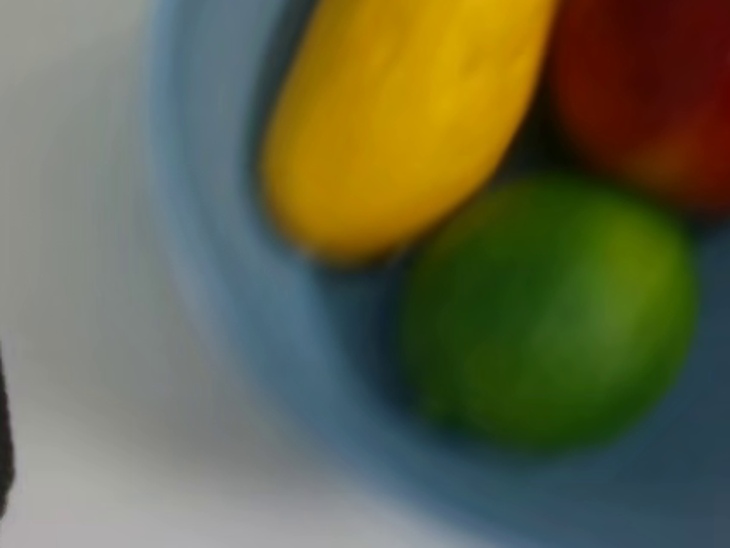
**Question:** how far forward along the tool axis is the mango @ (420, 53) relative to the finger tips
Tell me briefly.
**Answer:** Roughly 117mm.

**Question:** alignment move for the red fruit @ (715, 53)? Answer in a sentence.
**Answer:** I'd say 66mm right and 6mm up.

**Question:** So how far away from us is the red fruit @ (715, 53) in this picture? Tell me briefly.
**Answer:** Looks like 225mm.

